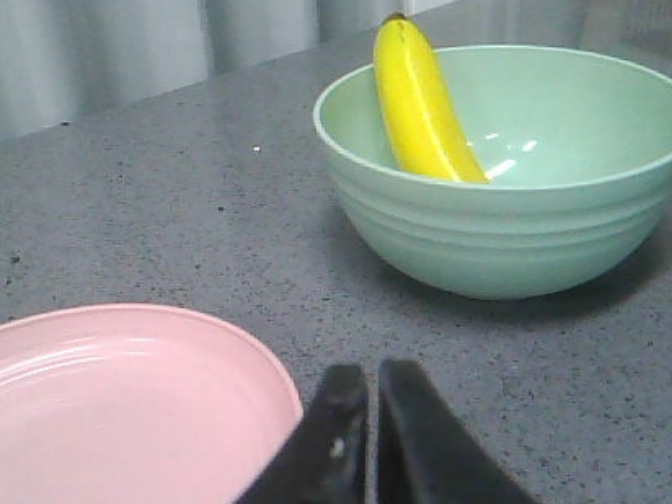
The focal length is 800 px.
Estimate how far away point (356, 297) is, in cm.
43.8
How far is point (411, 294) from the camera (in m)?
0.44
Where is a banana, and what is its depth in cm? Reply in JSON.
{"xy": [424, 132], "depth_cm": 43.8}
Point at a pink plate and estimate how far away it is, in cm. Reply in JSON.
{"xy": [36, 462], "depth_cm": 33.7}
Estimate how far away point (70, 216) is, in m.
0.53
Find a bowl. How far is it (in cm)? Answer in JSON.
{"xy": [584, 139], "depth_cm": 48.2}
